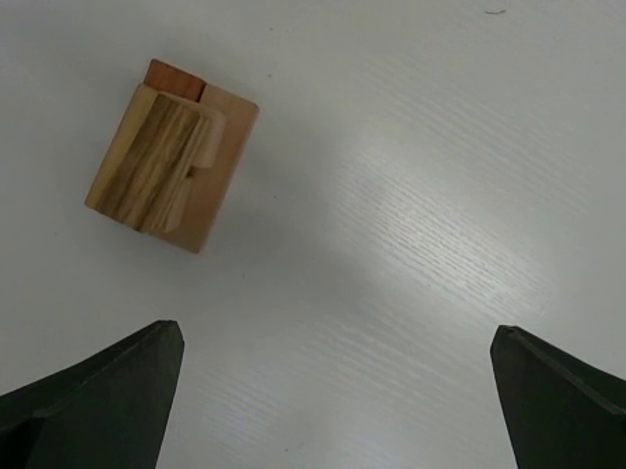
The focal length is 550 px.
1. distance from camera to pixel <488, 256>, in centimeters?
It's about 32.0 cm away.
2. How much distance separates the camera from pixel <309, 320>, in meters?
About 0.325 m from the camera.
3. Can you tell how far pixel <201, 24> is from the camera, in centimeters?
Estimated at 30.8 cm.
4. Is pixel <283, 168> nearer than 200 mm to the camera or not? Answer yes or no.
no
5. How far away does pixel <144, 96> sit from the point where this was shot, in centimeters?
About 24.3 cm.
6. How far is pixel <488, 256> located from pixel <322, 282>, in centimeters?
Somewhere around 10.0 cm.
